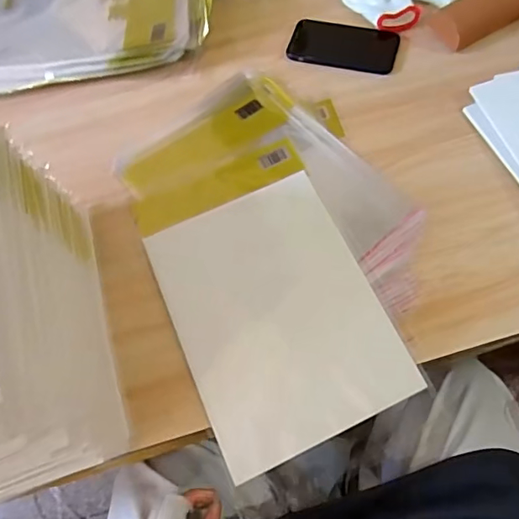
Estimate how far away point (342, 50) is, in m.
0.688
